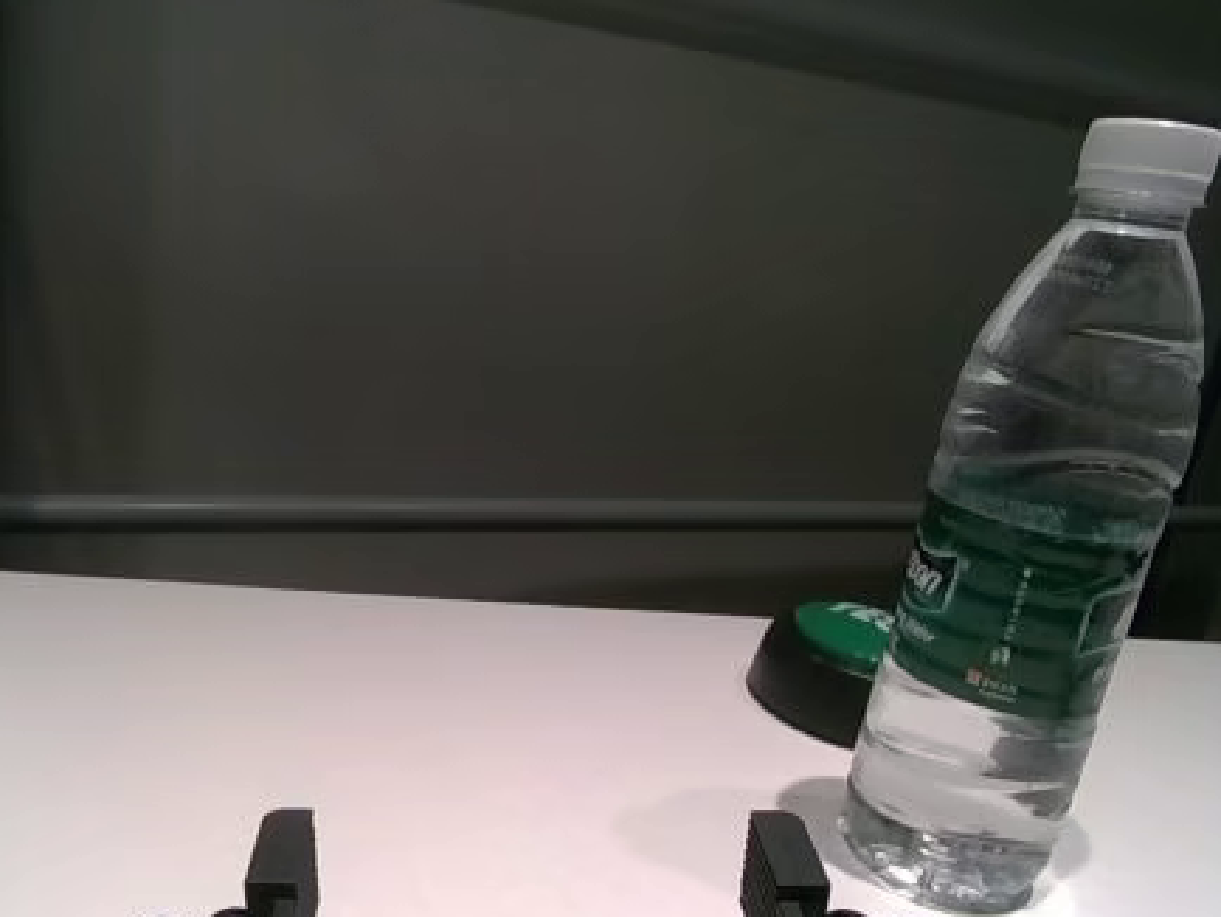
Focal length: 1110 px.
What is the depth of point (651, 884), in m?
0.309
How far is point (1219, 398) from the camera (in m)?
1.318
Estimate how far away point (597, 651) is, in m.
0.461
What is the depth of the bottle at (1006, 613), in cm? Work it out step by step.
Real span ≈ 21.5 cm
Endpoints: (911, 893), (1174, 123)
Apparent span = √((1174 - 911)² + (893 - 123)²) = 814 px
Depth = focal length · real span / apparent span = 1110 · 21.5 / 814 = 29.3 cm
